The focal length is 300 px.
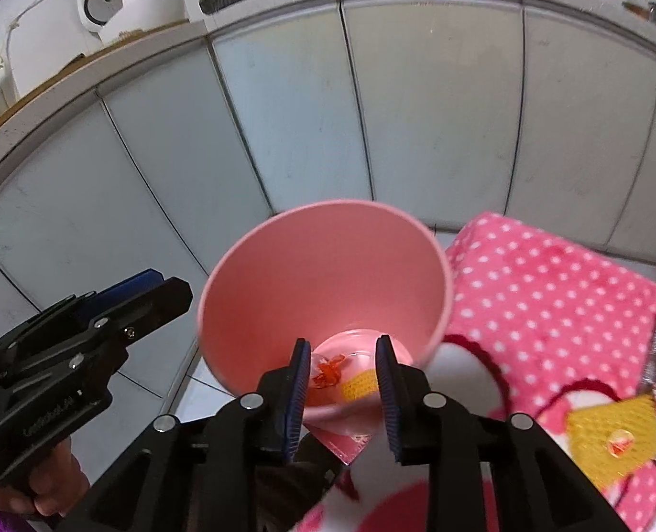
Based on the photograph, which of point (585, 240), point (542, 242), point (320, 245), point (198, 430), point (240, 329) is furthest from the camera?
point (585, 240)

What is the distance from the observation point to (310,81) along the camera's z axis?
0.630 m

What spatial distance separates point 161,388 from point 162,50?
0.835 metres

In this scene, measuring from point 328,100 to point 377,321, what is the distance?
561 millimetres

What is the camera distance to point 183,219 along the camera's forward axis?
678mm

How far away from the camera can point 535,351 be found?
0.164m

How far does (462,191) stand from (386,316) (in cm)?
52.0

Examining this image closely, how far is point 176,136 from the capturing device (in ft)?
1.965

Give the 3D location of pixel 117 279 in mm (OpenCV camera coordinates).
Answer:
(-449, 27, 509)

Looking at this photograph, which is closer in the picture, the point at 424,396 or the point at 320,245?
the point at 424,396

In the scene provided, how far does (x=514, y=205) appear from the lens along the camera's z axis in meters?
0.691

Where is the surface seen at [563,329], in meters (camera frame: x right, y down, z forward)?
(0.178, 0.048, 0.166)

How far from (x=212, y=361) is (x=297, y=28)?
705 mm

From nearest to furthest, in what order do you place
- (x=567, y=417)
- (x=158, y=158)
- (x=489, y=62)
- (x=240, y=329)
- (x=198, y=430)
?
(x=198, y=430), (x=567, y=417), (x=240, y=329), (x=489, y=62), (x=158, y=158)

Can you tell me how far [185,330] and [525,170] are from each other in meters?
0.990

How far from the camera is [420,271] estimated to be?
0.266m

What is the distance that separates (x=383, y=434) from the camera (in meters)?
0.154

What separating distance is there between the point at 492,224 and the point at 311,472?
482mm

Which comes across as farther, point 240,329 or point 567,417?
point 240,329

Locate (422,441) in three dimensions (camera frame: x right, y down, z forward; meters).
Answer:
(0.024, 0.046, 0.064)

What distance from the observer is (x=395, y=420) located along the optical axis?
0.242 ft

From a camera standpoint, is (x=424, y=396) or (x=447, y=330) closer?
(x=424, y=396)

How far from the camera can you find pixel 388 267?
326 mm
